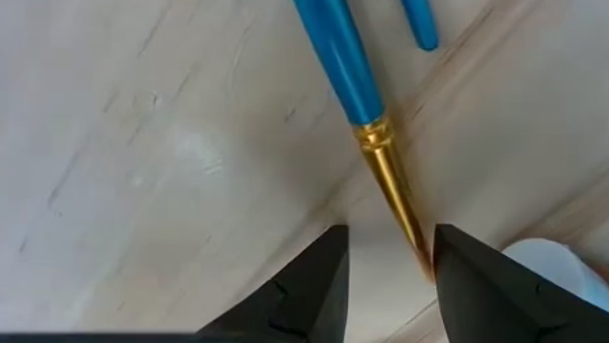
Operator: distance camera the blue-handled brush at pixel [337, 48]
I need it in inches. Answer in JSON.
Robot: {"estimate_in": 2.8}
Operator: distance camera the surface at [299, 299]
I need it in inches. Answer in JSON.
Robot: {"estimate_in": 2.7}
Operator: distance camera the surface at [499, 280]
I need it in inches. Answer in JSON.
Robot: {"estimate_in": 2.8}
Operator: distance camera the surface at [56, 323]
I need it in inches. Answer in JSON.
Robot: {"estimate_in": 4.6}
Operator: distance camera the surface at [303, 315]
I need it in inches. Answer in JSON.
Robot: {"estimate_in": 2.5}
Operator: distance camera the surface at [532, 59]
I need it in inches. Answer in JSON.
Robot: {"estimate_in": 3.2}
